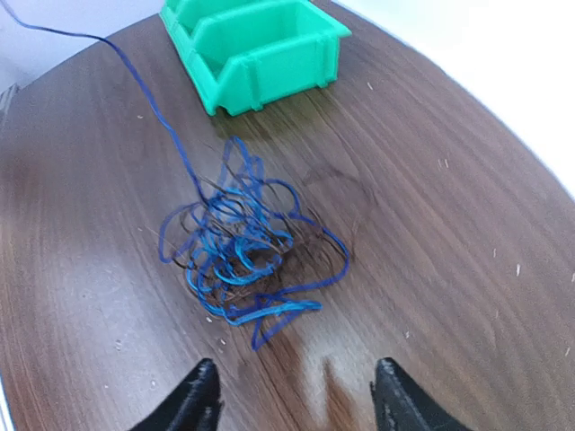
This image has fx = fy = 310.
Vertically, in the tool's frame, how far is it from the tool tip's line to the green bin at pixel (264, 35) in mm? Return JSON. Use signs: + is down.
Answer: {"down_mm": -164}
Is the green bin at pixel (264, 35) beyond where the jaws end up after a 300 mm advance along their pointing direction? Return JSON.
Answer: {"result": true}
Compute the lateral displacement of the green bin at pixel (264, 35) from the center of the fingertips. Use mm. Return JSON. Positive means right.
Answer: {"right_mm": -41}
